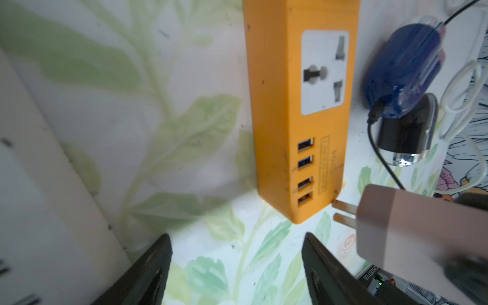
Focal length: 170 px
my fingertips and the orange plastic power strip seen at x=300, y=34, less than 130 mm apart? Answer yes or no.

yes

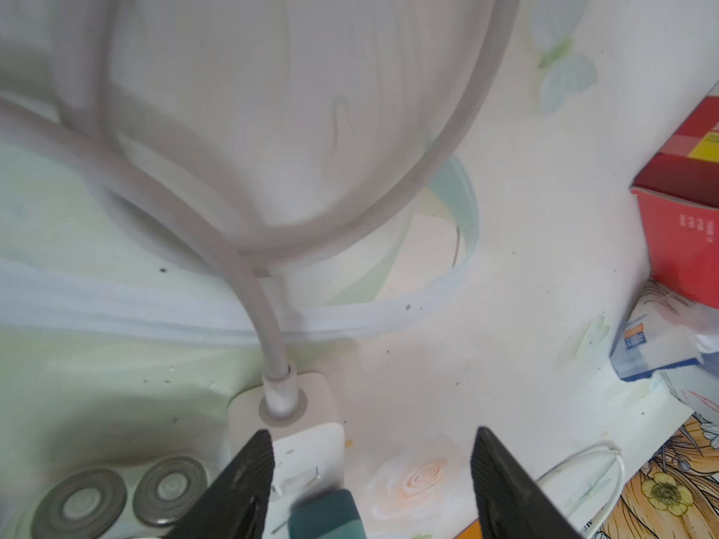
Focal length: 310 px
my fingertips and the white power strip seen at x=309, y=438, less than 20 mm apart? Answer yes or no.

no

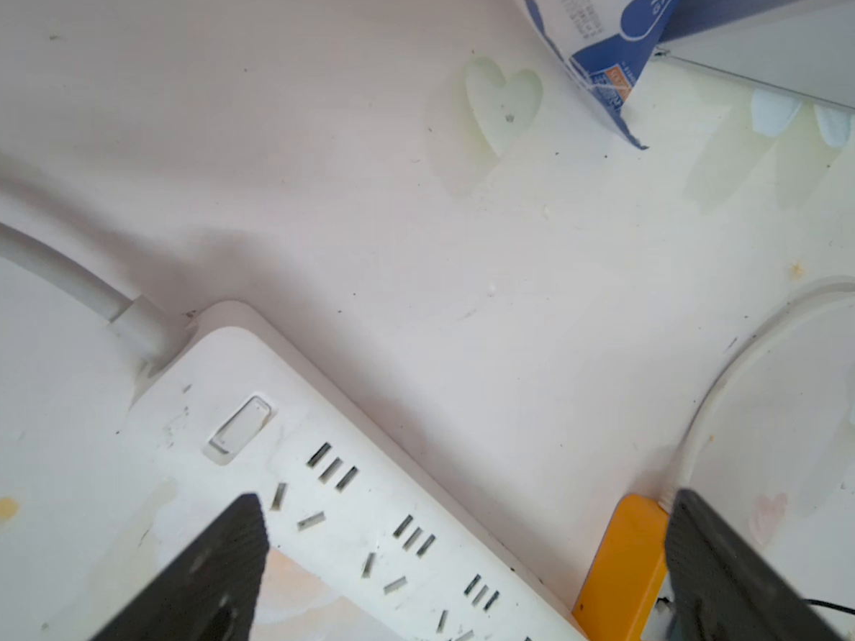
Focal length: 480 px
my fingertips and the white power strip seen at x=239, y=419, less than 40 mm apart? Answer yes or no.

no

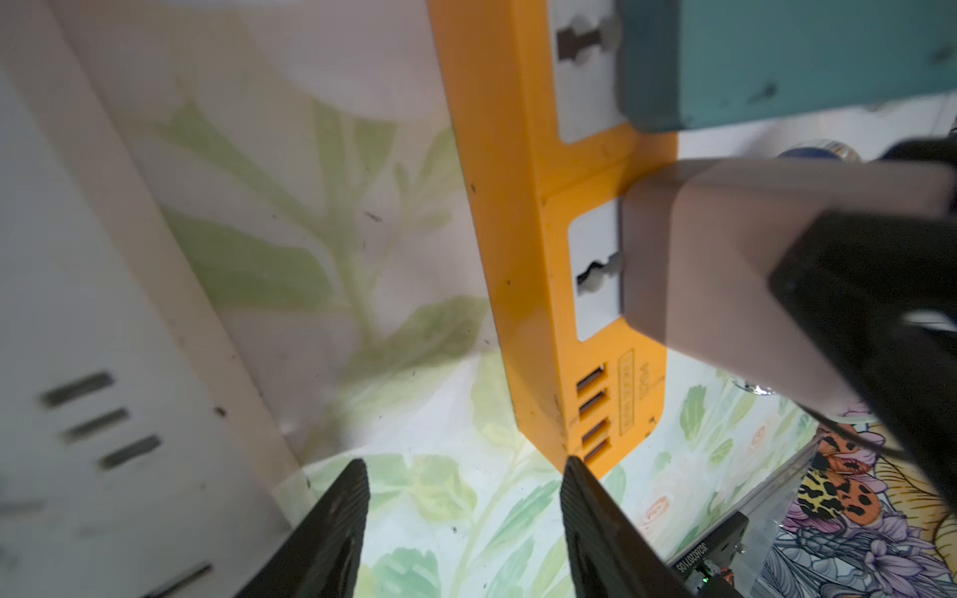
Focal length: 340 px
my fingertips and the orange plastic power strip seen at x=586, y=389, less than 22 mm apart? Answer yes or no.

no

